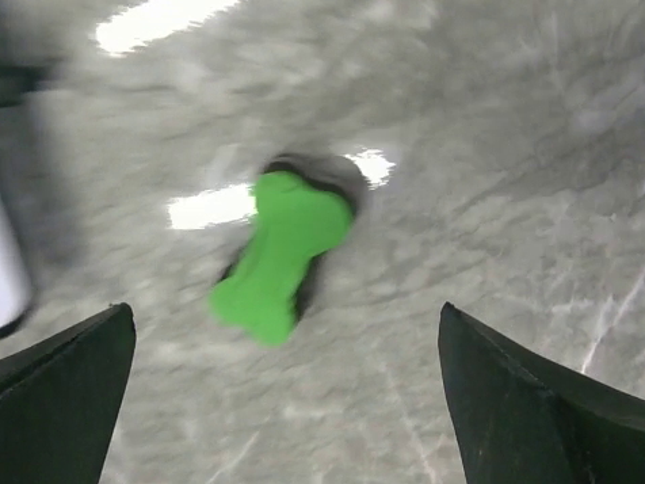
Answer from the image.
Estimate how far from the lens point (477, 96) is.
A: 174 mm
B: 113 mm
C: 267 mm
A: 174 mm
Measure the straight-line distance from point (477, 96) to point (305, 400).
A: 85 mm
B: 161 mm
B: 161 mm
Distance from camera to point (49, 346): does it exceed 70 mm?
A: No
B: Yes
B: Yes
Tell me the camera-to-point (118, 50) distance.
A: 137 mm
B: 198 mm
B: 198 mm
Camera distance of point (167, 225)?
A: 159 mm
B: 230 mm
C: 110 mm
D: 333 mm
B: 230 mm
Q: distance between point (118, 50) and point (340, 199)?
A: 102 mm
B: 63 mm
A: 102 mm
